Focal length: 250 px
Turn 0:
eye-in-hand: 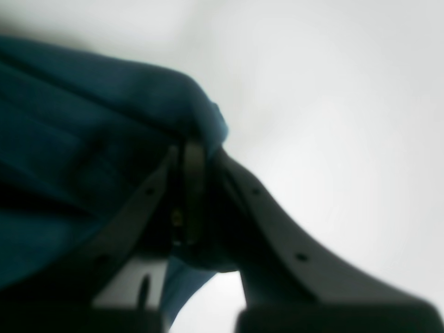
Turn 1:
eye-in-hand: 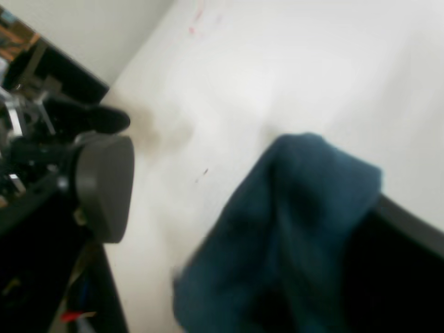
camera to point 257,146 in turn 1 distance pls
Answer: approx. 11.2 in
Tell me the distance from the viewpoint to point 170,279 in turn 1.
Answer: approx. 11.0 in
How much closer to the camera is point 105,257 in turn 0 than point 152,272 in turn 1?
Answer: 9.5 in
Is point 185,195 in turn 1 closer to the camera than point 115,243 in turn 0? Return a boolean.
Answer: false
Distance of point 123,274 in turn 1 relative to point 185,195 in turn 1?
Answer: approx. 5.3 in
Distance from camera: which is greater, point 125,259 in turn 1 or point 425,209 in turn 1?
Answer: point 125,259 in turn 1
